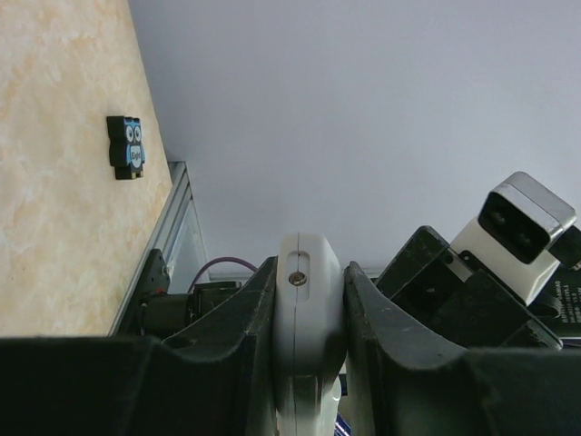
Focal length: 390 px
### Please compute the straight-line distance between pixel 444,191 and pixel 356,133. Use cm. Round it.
22 centimetres.

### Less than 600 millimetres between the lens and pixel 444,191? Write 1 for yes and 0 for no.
0

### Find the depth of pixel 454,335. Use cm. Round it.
23 centimetres.

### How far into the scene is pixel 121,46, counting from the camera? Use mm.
469 millimetres.

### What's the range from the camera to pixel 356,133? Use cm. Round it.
67 centimetres.

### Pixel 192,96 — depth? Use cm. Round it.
63 centimetres.

